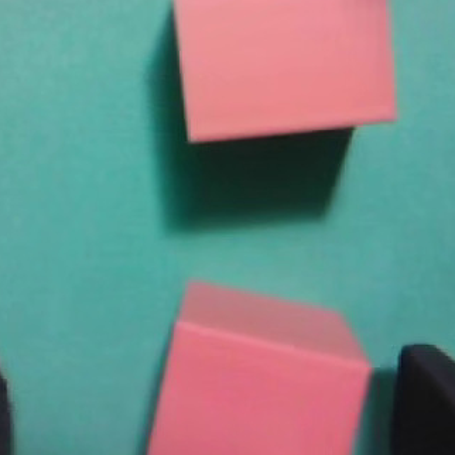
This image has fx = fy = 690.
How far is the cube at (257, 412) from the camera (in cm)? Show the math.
Real size ≈ 3.1 cm
Edges: (161, 390), (353, 435)
Size in the image = √((353 - 161)² + (435 - 390)²) = 197 px
Depth = focal length · real size / size in the image = 690 · 3.1 / 197 = 10.9 cm
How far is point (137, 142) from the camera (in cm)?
13.5
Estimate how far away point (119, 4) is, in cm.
13.2
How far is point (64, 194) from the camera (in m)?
0.139
